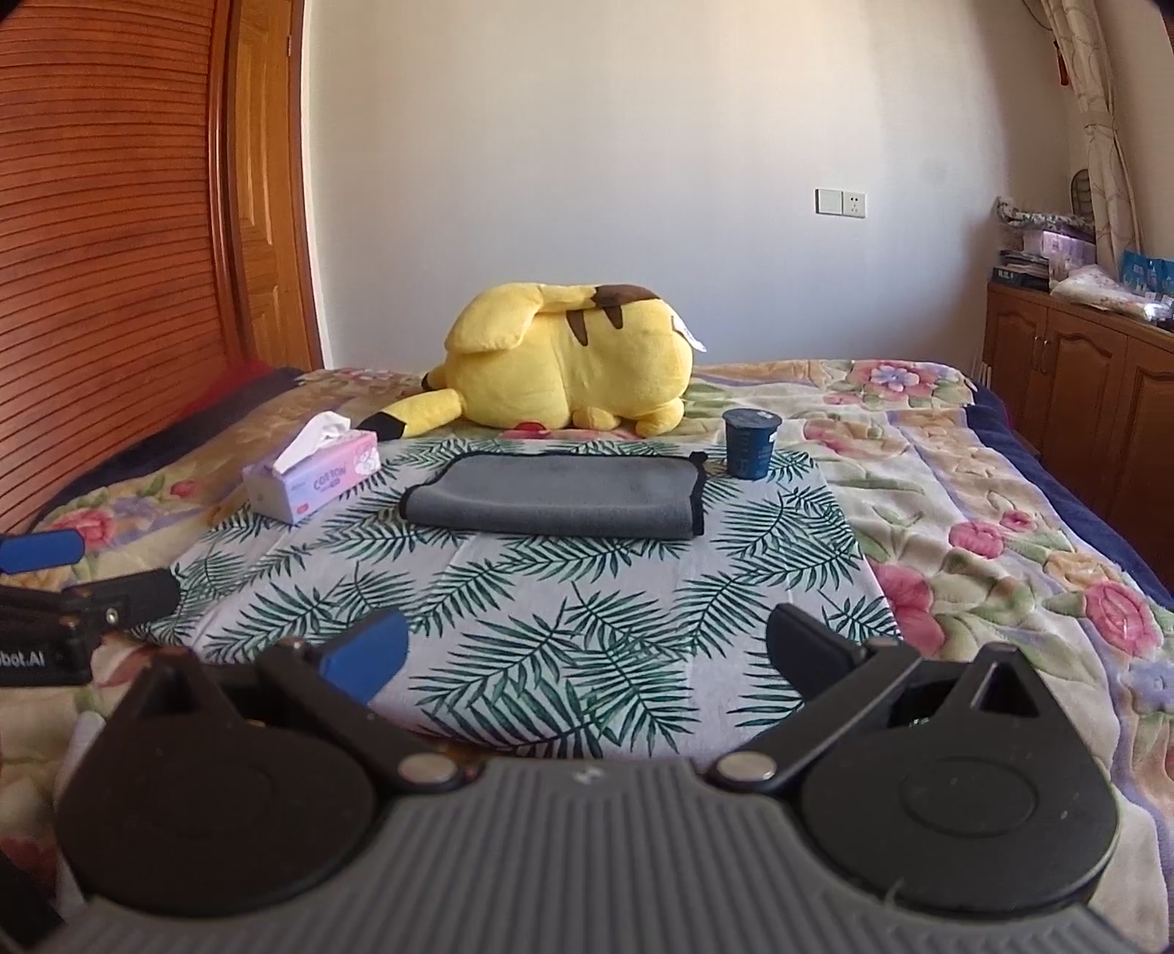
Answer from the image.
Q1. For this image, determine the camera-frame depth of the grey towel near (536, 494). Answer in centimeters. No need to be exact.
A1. 54

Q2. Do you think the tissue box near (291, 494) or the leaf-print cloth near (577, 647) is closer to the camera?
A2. leaf-print cloth

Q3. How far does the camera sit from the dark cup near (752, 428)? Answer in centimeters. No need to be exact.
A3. 56

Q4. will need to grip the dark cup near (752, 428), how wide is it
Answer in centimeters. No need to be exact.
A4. 5

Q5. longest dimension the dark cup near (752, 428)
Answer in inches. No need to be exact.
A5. 3

